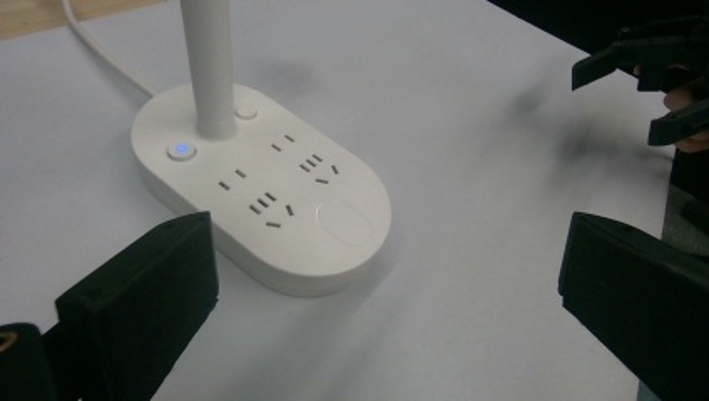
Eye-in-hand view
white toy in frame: No
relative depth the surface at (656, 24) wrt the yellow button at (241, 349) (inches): No yellow button visible
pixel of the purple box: No purple box in this image
